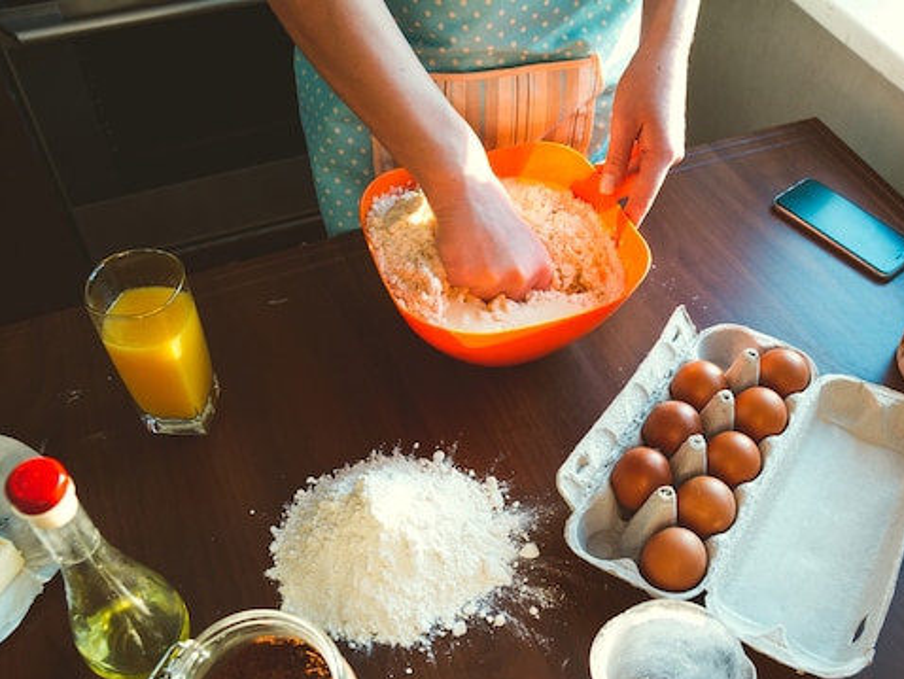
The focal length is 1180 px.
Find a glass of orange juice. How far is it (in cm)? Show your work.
Location: (154, 339)
Endpoints: (120, 252), (191, 434)
Apparent span = √((191 − 120)² + (434 − 252)²) = 195 px
Physical span ≈ 13.4 cm
Depth = focal length × physical span ÷ apparent span = 1180 × 13.4 ÷ 195 = 81.1 cm
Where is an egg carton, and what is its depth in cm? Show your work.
Location: (787, 511)
Endpoints: (587, 435), (901, 549)
Apparent span = √((901 − 587)² + (549 − 435)²) = 334 px
Physical span ≈ 22.9 cm
Depth = focal length × physical span ÷ apparent span = 1180 × 22.9 ÷ 334 = 80.9 cm
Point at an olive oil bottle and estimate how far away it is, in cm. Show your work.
Location: (99, 579)
Endpoints: (23, 462), (154, 668)
Apparent span = √((154 − 23)² + (668 − 462)²) = 244 px
Physical span ≈ 14.7 cm
Depth = focal length × physical span ÷ apparent span = 1180 × 14.7 ÷ 244 = 71.1 cm
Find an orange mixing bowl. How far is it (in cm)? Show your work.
Location: (543, 331)
Endpoints: (441, 350), (596, 173)
Apparent span = √((596 − 441)² + (350 − 173)²) = 235 px
Physical span ≈ 17.7 cm
Depth = focal length × physical span ÷ apparent span = 1180 × 17.7 ÷ 235 = 88.9 cm
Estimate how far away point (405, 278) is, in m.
0.861
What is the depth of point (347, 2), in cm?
79.7
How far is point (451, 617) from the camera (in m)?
0.761
